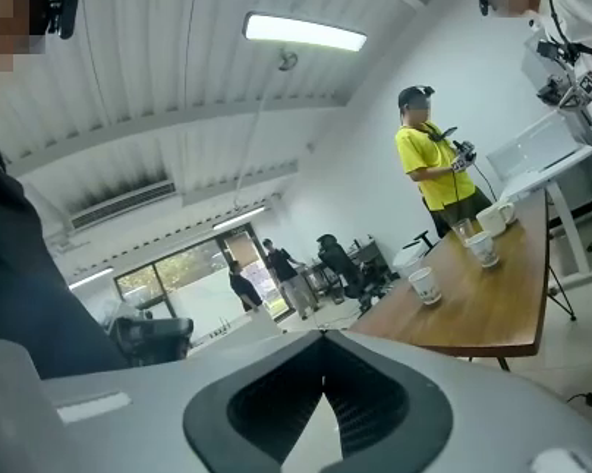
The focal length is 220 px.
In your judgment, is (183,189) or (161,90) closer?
(161,90)

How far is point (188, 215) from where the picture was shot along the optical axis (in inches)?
168.12

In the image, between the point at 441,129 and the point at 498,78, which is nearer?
the point at 498,78

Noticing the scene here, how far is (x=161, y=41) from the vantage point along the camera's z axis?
1201mm

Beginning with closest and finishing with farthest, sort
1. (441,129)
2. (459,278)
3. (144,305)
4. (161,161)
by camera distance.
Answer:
(459,278)
(441,129)
(161,161)
(144,305)

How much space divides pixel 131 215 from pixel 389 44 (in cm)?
376.6

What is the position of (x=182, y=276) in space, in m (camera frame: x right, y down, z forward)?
(-2.522, 0.887, 4.676)

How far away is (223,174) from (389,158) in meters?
2.623

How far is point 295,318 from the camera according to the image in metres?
4.576

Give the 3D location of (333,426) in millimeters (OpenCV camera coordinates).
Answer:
(206, 1247, 1181)

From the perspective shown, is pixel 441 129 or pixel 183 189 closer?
pixel 441 129

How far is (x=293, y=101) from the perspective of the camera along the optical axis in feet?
8.272

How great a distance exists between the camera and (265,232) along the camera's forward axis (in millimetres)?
5400

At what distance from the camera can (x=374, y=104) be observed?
249.2 centimetres

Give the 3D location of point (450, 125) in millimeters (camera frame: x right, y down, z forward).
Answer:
(1616, -1178, 1818)

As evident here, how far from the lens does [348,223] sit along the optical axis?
382.3cm

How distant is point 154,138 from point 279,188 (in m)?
3.273

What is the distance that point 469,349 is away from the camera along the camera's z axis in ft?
1.004

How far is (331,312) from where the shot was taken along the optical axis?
3677mm

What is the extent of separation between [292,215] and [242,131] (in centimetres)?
285.1

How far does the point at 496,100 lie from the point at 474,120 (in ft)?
0.994

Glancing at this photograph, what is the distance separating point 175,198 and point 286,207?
3092 millimetres

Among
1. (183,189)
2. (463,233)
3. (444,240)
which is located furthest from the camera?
(183,189)
